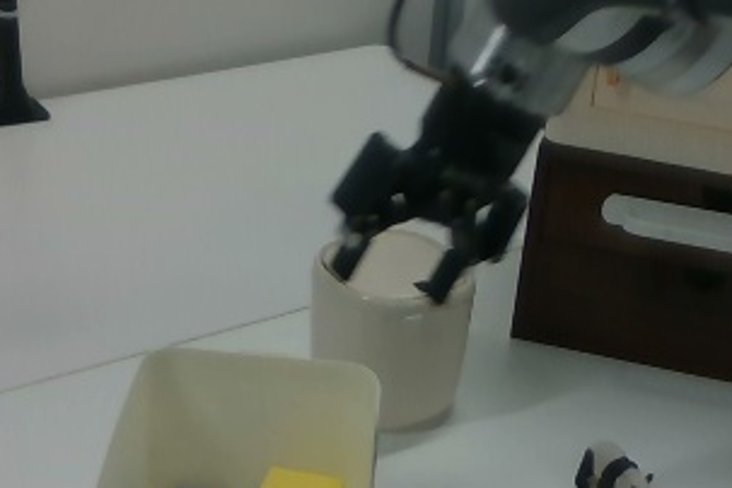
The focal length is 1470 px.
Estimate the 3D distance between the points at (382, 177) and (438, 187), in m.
0.044
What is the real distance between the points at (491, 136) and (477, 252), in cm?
11.5
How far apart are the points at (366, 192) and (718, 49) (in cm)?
24.5
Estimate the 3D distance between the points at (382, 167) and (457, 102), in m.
0.065
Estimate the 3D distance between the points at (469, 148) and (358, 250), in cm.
10.3
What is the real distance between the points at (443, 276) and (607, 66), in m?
0.248
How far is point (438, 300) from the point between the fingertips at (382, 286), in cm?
4.6
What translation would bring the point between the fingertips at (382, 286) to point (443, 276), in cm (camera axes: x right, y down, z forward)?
4.3, -0.9, 1.9
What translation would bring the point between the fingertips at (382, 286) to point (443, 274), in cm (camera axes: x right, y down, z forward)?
4.3, -1.0, 1.9
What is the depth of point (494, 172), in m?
0.980
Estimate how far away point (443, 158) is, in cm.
98.5
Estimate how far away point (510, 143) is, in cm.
97.2
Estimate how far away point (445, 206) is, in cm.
101.5
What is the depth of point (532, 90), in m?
0.945
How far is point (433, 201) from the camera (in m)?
0.996
